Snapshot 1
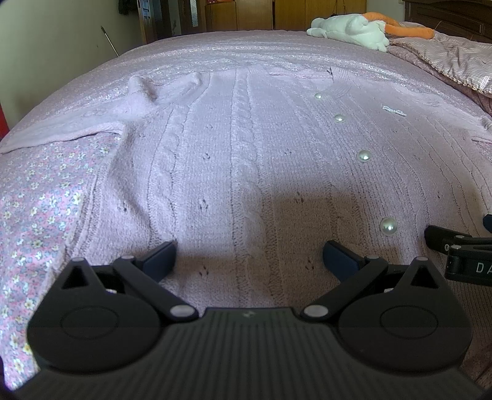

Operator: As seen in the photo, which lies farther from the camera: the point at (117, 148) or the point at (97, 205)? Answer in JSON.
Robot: {"result": "point at (117, 148)"}
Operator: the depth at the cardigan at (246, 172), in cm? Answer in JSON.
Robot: {"result_cm": 18.2}
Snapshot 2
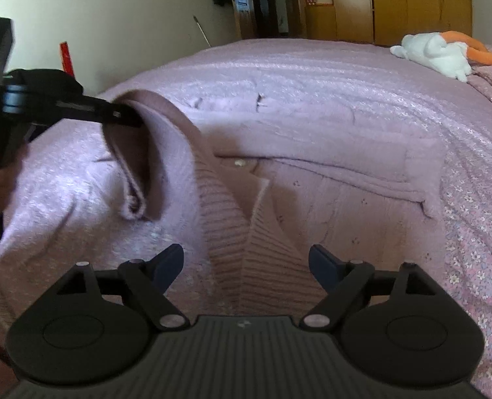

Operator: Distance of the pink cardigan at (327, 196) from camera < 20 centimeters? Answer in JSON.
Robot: {"result": false}
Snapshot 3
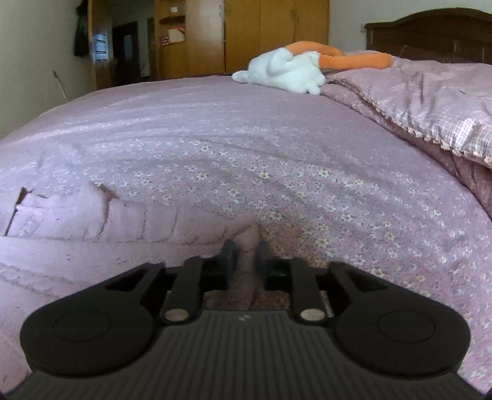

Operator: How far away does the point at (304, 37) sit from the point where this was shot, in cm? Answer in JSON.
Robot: {"result_cm": 217.7}
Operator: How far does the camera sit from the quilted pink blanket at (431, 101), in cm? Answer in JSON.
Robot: {"result_cm": 36.9}
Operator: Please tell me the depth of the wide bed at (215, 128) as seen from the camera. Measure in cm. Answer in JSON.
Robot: {"result_cm": 39.1}
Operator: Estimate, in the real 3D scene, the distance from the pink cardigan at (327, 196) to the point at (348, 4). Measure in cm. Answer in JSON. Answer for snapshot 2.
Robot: {"result_cm": 282.4}
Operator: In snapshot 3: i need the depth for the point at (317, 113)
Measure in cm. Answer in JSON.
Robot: {"result_cm": 52.2}
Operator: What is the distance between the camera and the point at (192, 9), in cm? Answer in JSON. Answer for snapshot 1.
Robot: {"result_cm": 253.6}
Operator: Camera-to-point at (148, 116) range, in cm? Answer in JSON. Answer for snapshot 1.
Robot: {"result_cm": 25.8}
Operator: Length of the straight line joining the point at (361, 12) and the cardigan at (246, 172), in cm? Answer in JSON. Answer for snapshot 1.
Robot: {"result_cm": 328.0}
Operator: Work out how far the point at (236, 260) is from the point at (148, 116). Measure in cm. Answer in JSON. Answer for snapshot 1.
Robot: {"result_cm": 22.0}
